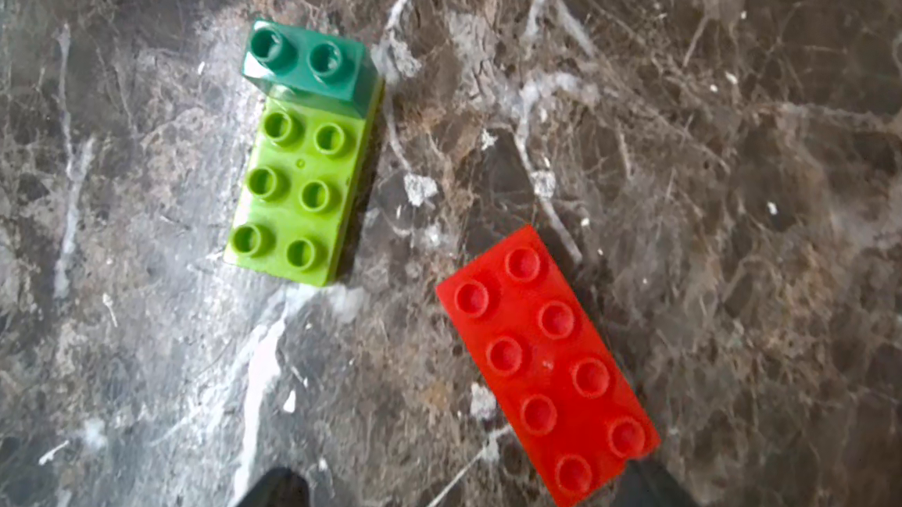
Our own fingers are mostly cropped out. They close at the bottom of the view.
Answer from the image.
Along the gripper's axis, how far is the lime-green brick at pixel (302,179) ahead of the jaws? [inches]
3.1 in
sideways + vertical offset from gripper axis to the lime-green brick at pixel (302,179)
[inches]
left: 2.0 in; up: 0.8 in
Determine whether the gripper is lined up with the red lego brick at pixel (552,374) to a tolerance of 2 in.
yep
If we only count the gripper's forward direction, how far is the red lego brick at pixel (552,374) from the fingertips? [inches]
1.7 in
